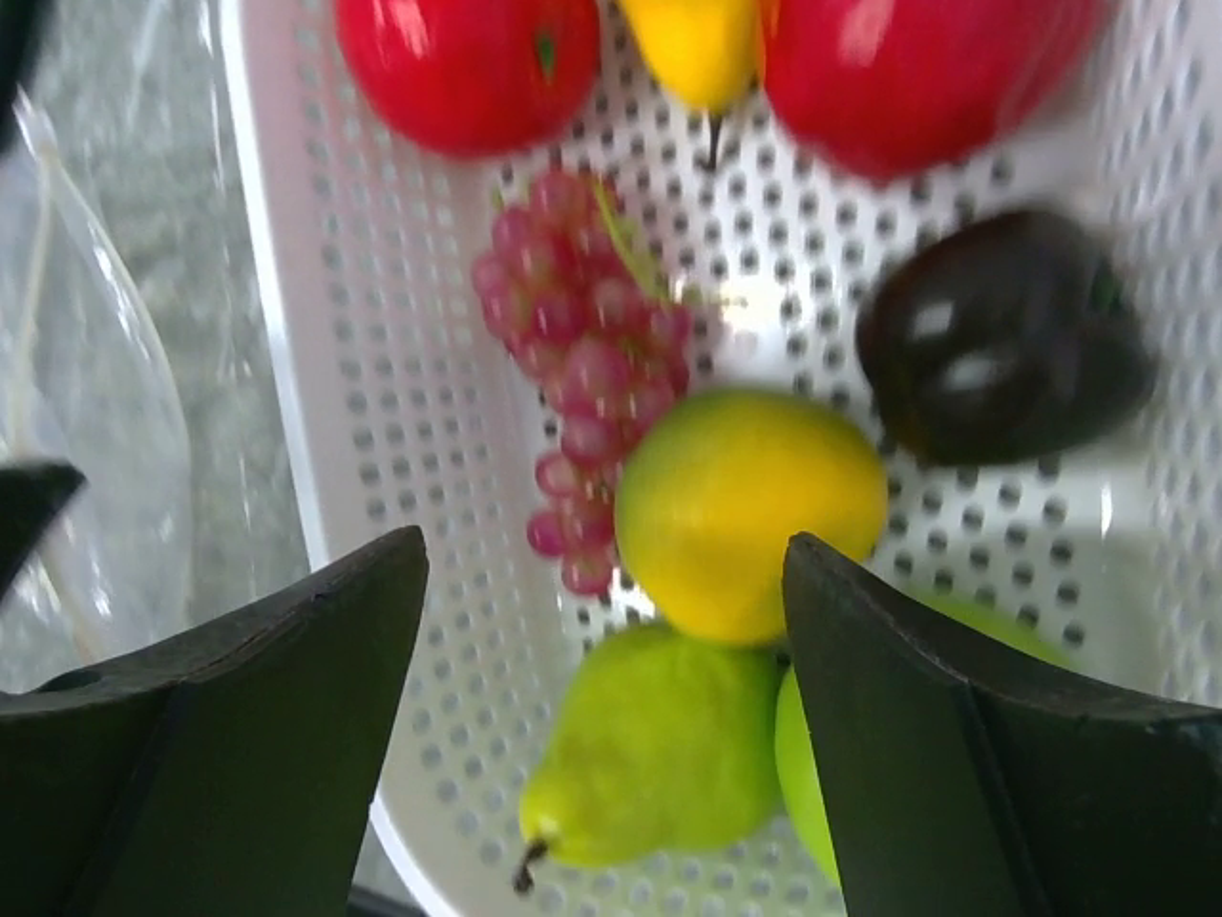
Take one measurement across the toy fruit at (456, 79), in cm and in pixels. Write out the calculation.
Real span ≈ 7.3 cm
Edges: (354, 79), (594, 79)
Span in pixels = 594 − 354 = 240 px
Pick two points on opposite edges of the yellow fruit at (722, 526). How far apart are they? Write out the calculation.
Real span ≈ 6.8 cm
Edges: (650, 594), (840, 417)
Span in pixels = √((840 − 650)² + (594 − 417)²) = 260 px
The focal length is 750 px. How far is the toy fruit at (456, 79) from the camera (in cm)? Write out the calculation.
Distance = focal length × real span / span in pixels = 750 × 7.3 / 240 = 22.8 cm
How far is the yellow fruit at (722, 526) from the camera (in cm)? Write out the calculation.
Distance = focal length × real span / span in pixels = 750 × 6.8 / 260 = 19.6 cm
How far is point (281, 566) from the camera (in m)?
0.367
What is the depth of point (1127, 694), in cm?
7.2
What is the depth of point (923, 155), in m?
0.176
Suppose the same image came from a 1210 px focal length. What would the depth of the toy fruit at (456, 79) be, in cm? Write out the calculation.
Distance = focal length × real span / span in pixels = 1210 × 7.3 / 240 = 36.8 cm
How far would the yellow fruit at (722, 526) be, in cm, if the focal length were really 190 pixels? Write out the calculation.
Distance = focal length × real span / span in pixels = 190 × 6.8 / 260 = 5.0 cm
